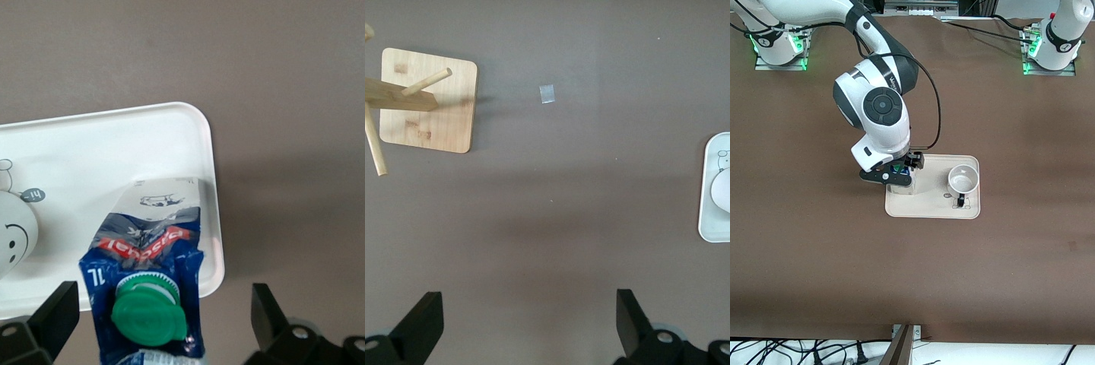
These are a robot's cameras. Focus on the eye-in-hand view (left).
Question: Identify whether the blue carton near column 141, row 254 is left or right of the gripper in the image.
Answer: Left

